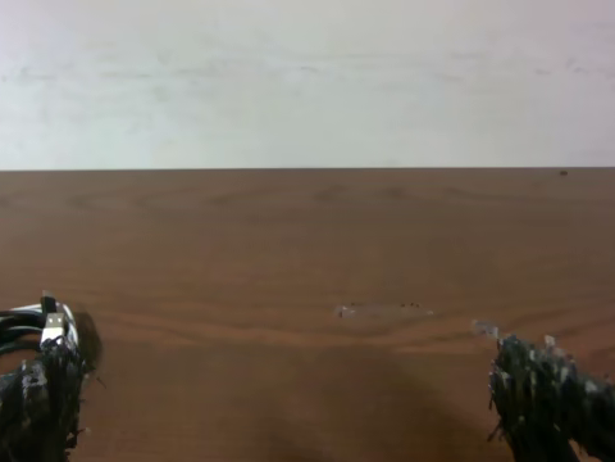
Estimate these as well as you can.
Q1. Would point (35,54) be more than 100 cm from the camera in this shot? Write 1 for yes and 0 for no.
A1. 0

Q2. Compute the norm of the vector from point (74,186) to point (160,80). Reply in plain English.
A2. Around 19.5 cm.

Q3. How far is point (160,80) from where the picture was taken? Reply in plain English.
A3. I'd estimate 53.7 cm.

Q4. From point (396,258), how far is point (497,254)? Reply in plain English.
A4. approx 10.0 cm

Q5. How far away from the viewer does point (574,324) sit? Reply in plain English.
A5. Looks like 34.6 cm.

